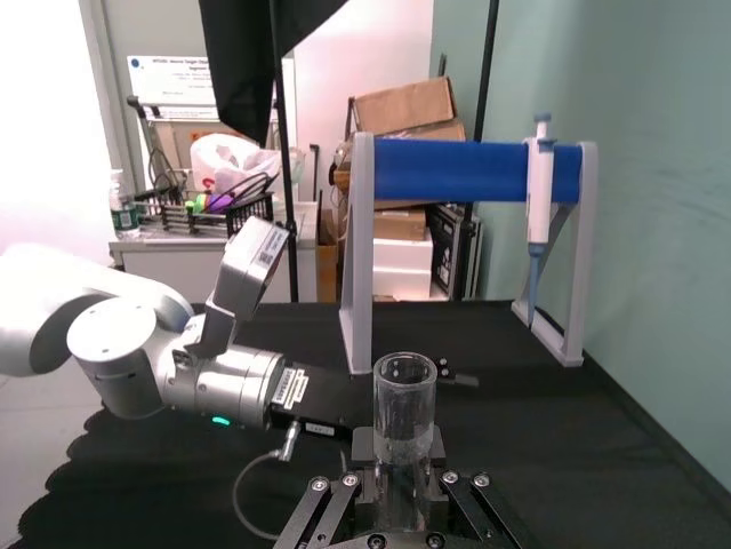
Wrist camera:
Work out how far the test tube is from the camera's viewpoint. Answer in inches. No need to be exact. about 5 inches
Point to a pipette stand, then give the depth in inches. (x=474, y=172), 21 inches
